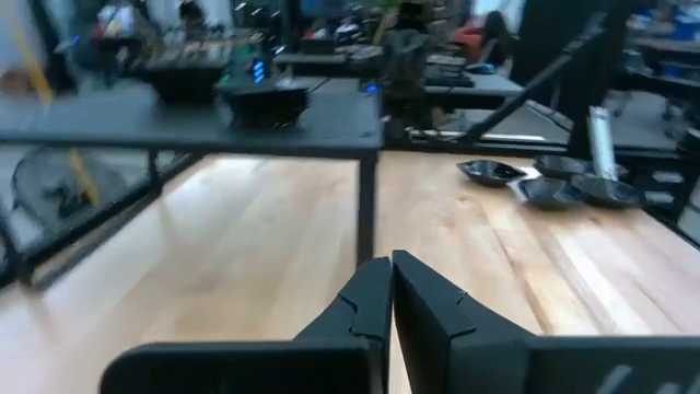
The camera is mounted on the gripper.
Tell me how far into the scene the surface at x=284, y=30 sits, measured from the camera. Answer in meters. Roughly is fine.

about 1.31 m

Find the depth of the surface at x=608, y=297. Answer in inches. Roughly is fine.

about 14 in

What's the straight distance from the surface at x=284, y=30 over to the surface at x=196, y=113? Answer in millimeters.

about 1129 mm

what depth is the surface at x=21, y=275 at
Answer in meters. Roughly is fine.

about 0.34 m

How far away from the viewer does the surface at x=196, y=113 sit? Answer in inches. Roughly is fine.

about 13 in

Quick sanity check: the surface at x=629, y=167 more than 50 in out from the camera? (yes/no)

no

